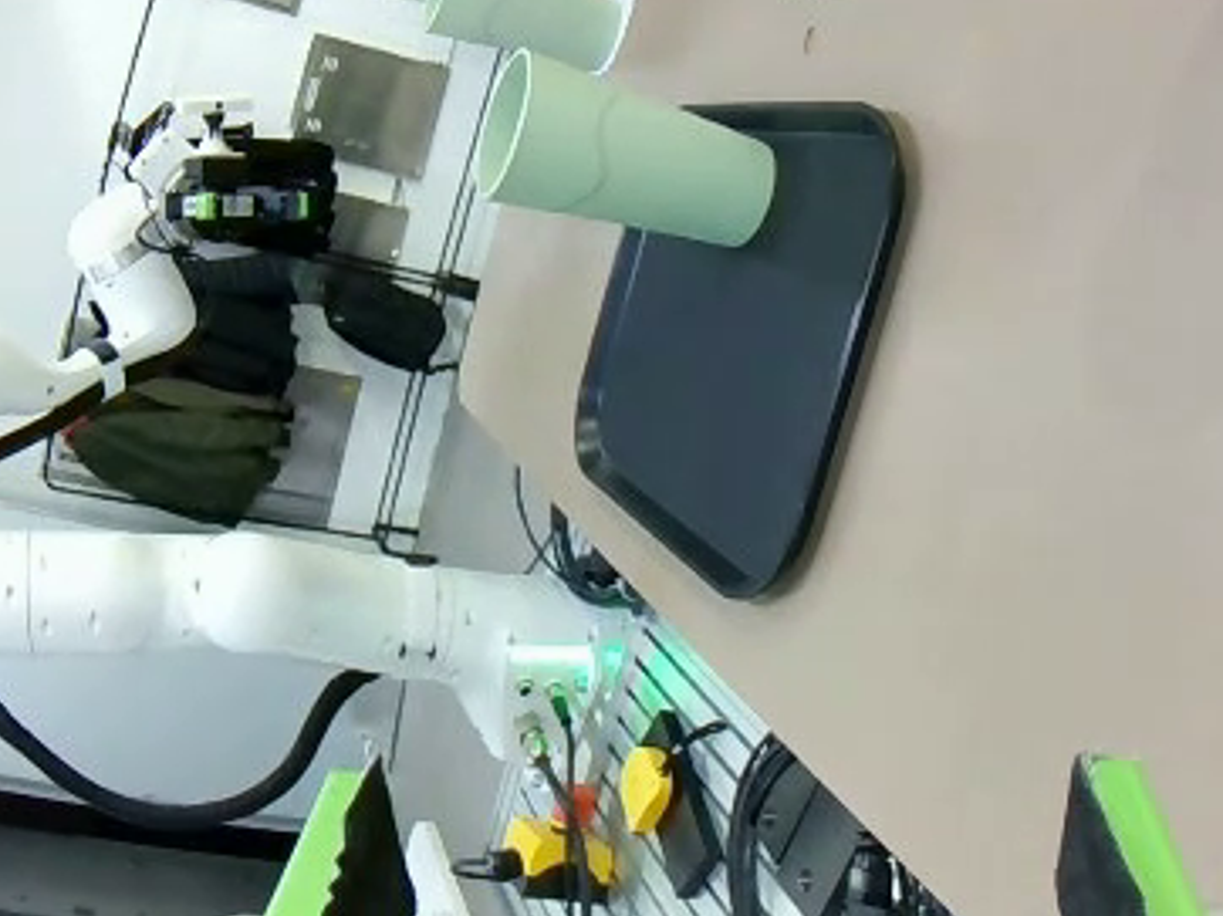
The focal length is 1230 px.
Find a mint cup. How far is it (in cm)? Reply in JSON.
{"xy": [579, 147], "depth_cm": 63.4}
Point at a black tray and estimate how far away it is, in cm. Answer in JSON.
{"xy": [721, 366], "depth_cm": 72.0}
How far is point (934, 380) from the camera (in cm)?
53.4
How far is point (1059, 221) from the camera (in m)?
0.48
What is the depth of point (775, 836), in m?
0.81
